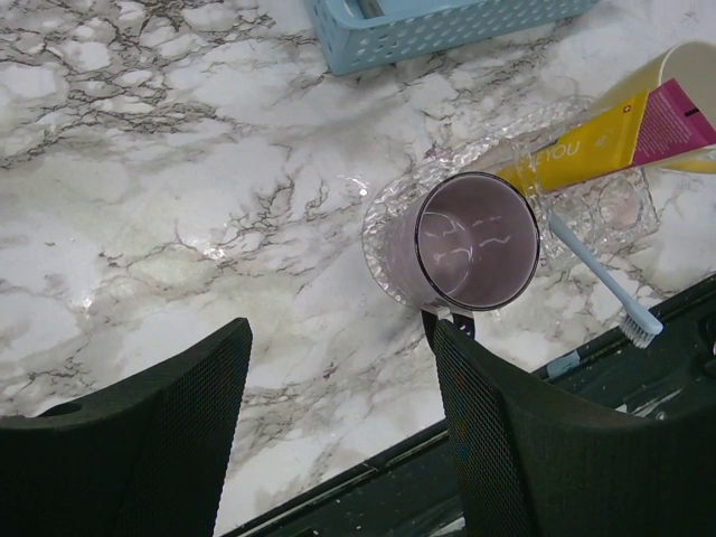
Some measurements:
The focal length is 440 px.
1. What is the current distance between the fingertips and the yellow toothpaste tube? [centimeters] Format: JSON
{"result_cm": 20.1}
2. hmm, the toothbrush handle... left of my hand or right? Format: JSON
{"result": "right"}
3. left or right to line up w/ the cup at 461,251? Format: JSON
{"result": "right"}
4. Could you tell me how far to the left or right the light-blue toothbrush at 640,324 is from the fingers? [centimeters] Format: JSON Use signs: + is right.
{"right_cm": 16.0}
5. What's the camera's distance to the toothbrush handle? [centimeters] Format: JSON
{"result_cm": 31.4}
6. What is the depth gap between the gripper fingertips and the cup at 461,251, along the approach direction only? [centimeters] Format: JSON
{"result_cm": 16.4}
